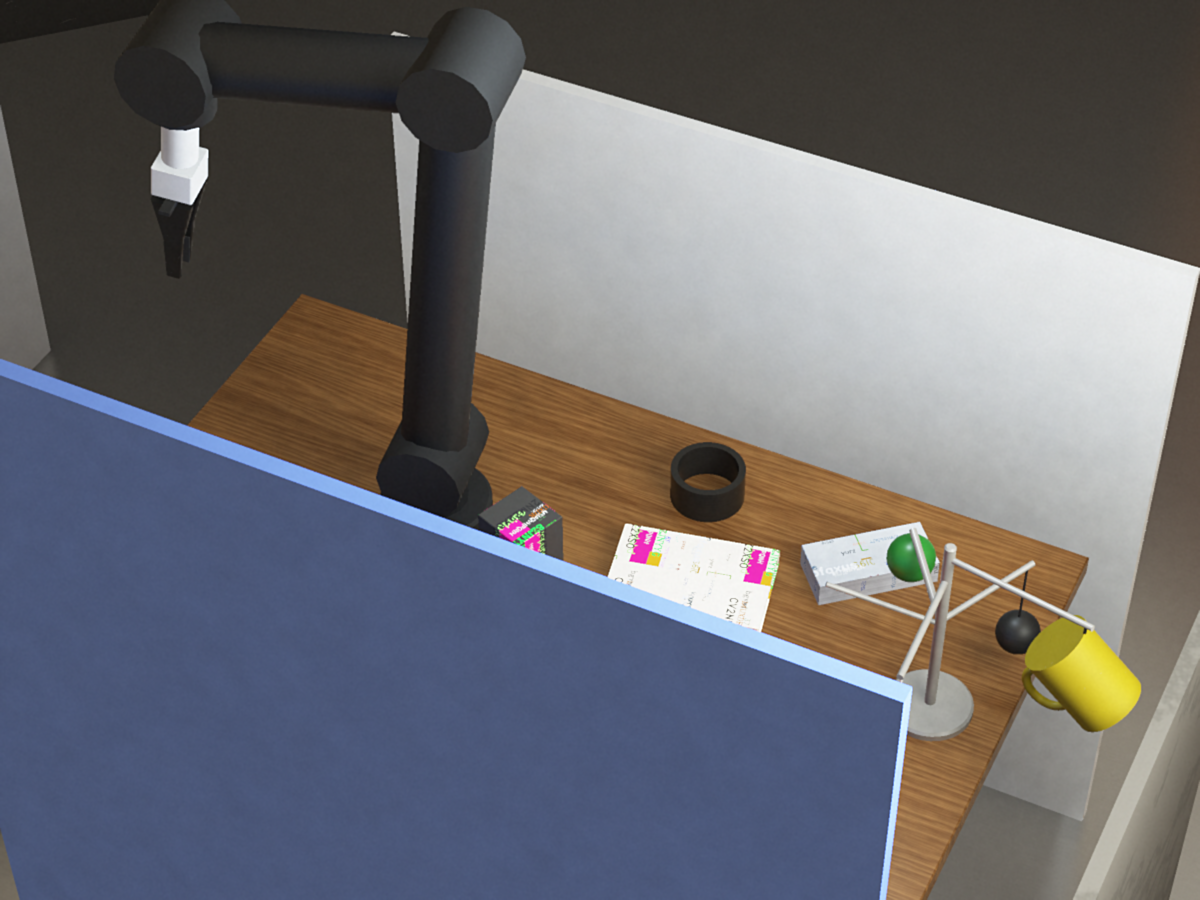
The mug located at (1080, 676) and the surface at (345, 149) sit about 9 feet from each other.
In this image, the depth of the mug located at (1080, 676) is roughly 9 feet.
Seen from the camera, the ball located at (1016, 631) lies at a depth of 10 feet.
In this photo, of the surface at (806, 232) and the surface at (1020, 622), the one closer to the camera is the surface at (1020, 622).
The box located at (855, 564) sits 10 feet from the camera.
Looking at the surface at (270, 766) and the surface at (549, 467), the one further back is the surface at (549, 467).
